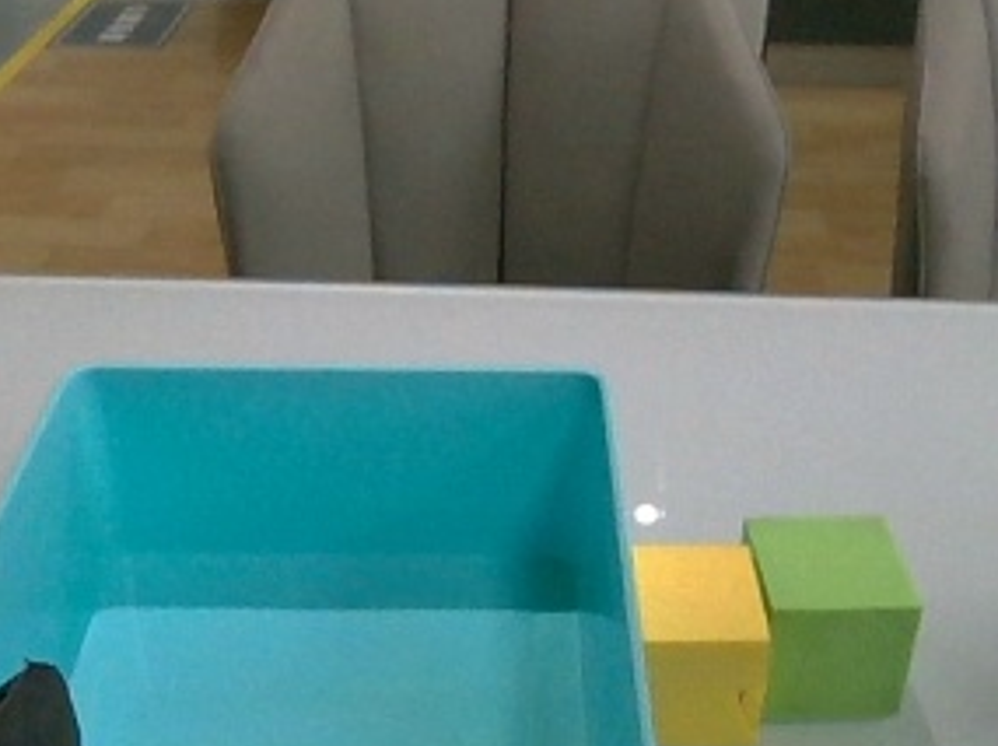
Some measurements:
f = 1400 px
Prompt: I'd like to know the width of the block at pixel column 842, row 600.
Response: 59 millimetres.

